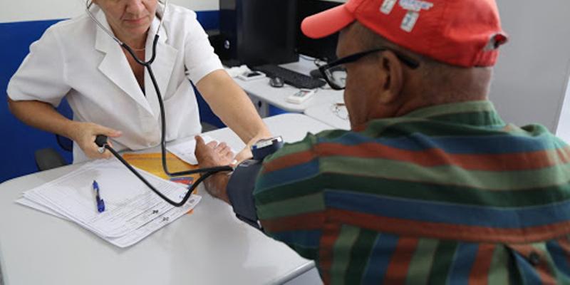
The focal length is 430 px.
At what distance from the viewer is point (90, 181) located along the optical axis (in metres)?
1.07

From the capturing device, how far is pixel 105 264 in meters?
0.81

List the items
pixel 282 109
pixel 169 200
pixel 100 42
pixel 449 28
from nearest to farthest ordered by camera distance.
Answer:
pixel 449 28 < pixel 169 200 < pixel 100 42 < pixel 282 109

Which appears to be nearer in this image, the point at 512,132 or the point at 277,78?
the point at 512,132

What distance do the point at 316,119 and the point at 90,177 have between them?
860 millimetres

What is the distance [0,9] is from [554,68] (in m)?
2.55

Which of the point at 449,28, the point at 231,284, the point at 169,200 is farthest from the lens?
the point at 169,200

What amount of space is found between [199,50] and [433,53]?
0.99 metres

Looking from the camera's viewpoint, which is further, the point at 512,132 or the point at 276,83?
the point at 276,83

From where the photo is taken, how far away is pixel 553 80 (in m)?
1.96

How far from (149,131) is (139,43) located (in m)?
0.27

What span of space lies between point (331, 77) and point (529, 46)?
5.48 ft

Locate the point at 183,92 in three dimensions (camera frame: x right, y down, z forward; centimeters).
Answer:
(-34, -17, 147)

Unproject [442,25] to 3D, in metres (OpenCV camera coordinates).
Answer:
(0.20, -0.15, 0.54)

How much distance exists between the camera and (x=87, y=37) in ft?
4.16

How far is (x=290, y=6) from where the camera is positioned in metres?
2.40

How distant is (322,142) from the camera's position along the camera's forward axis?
590 millimetres

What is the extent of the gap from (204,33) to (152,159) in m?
0.48

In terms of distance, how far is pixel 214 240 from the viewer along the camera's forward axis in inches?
35.0

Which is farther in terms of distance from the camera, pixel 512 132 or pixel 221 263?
pixel 221 263

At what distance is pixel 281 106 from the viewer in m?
1.90

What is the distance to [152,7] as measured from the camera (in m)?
1.23

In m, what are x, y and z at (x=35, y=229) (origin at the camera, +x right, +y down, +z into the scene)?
(-0.52, 0.18, 0.90)
